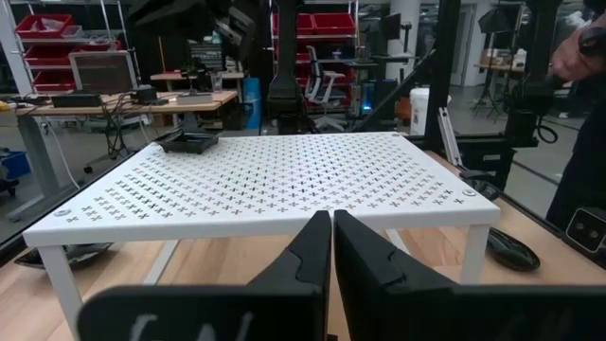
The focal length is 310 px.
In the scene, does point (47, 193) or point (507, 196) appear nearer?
point (507, 196)

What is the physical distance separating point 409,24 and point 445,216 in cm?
396.5

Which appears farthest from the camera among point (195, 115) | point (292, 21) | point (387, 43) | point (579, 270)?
point (387, 43)

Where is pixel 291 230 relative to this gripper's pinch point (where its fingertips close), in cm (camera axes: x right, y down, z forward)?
(-2.0, 1.9, 9.5)

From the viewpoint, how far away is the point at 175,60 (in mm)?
4869

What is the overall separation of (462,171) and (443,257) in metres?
0.300

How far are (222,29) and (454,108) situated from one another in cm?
468.1

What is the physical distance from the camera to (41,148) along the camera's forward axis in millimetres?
2542

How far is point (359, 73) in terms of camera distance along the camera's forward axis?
3818 millimetres

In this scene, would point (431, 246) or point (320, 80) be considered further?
point (320, 80)

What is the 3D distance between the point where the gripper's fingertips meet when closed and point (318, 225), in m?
0.021

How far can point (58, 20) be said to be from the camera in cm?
361.7

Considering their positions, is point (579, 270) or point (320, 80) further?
point (320, 80)

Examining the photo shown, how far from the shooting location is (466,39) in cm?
447.8

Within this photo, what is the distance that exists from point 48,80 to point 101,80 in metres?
1.606

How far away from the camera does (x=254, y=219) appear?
0.203m

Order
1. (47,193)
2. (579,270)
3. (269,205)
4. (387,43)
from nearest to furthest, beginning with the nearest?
(269,205), (579,270), (47,193), (387,43)

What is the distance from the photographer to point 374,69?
12.337 feet

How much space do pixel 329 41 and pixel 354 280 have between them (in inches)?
201.03

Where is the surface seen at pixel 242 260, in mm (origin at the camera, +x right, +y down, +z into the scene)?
(-78, 110, 384)

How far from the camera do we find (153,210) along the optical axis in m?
0.215

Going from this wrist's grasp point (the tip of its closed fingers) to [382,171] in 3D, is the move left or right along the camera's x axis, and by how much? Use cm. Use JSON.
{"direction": "right", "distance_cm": 5.8}

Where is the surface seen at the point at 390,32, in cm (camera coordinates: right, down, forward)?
(99.9, -165.3, 358.1)

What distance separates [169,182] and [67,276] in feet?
0.312

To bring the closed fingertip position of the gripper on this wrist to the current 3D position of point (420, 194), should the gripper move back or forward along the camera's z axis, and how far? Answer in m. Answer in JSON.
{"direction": "forward", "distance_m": 0.122}

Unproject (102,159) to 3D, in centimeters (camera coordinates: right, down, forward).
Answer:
(-225.1, -15.4, 337.5)

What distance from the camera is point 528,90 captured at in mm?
728
